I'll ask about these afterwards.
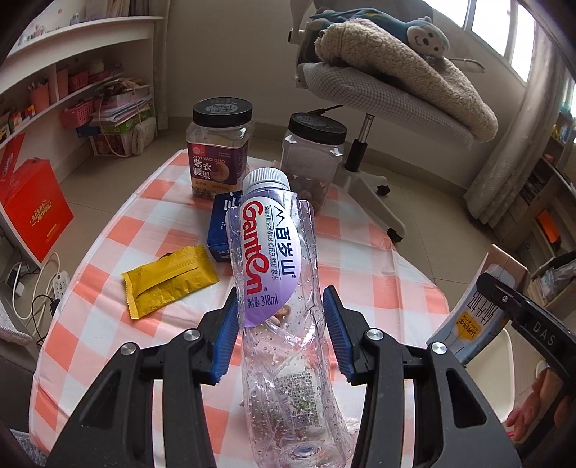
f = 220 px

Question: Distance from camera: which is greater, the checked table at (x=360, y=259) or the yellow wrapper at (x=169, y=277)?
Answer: The checked table.

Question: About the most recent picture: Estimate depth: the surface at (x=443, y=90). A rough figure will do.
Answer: About 12 in.

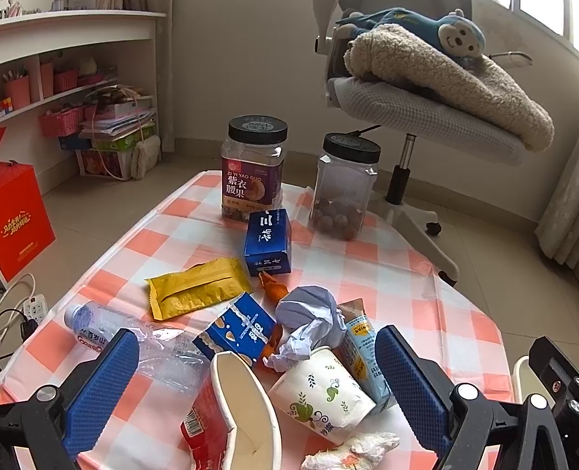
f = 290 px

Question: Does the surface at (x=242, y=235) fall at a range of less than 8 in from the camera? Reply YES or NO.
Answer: NO.

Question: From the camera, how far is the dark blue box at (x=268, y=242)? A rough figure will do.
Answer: About 16 in.

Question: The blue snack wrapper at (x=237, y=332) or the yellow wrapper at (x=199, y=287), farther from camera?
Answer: The yellow wrapper.

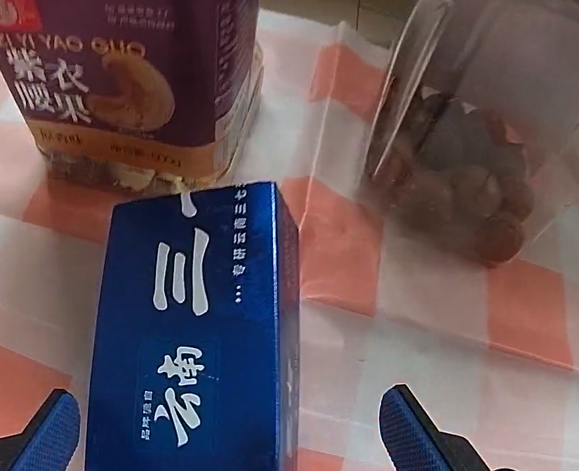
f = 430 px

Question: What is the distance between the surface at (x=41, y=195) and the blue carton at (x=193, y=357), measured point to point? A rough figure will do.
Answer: About 5 in.

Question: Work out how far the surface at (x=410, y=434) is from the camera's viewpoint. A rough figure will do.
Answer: About 4 in.

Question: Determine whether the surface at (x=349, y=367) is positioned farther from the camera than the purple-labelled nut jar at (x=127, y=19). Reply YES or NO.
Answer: YES.

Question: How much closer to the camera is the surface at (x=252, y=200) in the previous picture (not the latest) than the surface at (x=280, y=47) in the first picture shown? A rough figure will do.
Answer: 12 in.

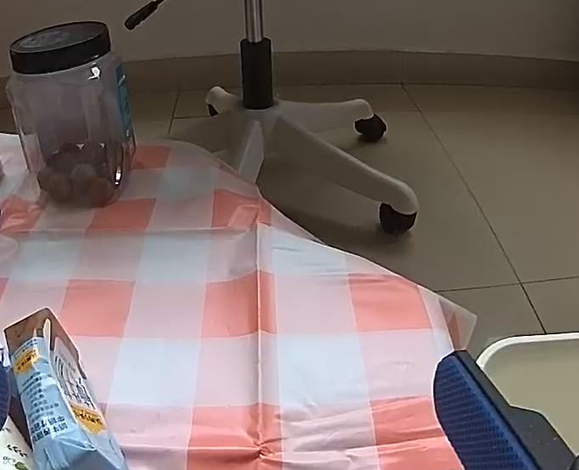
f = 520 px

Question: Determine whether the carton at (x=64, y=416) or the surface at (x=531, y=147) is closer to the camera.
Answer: The carton at (x=64, y=416).

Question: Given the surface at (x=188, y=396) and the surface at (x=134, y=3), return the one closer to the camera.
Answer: The surface at (x=188, y=396).

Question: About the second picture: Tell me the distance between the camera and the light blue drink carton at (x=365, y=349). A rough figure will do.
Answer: About 10 in.

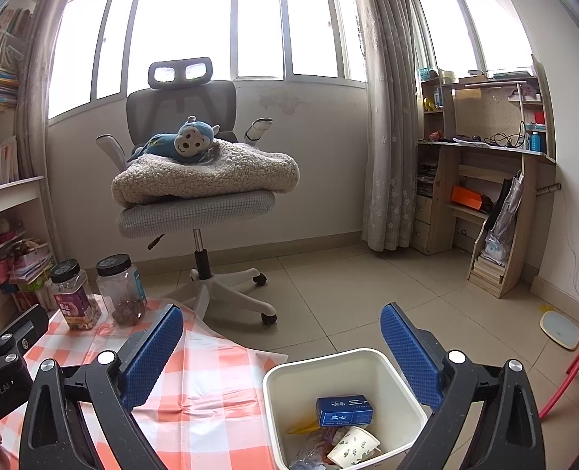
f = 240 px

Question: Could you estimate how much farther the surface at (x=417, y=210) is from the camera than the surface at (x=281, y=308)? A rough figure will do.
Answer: About 16 in.

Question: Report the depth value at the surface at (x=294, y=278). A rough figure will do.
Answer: About 49 in.

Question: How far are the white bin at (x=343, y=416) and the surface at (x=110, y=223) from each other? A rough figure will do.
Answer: About 58 in.

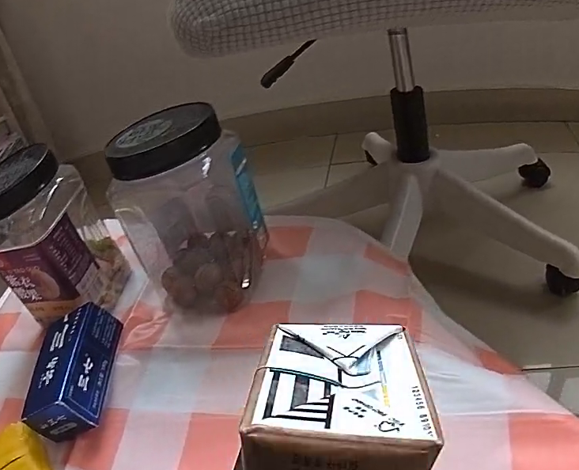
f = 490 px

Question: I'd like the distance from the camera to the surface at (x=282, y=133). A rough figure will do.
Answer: About 51 in.

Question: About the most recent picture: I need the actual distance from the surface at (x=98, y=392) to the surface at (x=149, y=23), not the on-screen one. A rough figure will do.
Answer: About 42 in.

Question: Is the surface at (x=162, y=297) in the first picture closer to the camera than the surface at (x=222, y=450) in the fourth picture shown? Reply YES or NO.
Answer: YES.

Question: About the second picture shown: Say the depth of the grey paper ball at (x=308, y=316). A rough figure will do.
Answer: About 11 in.

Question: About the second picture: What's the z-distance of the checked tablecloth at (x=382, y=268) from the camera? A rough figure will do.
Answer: About 18 in.

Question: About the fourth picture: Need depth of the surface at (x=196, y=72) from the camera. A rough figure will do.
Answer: About 51 in.

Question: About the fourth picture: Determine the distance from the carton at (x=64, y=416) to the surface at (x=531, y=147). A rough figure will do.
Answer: About 45 in.

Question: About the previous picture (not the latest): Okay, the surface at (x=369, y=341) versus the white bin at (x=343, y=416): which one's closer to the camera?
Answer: The white bin at (x=343, y=416).

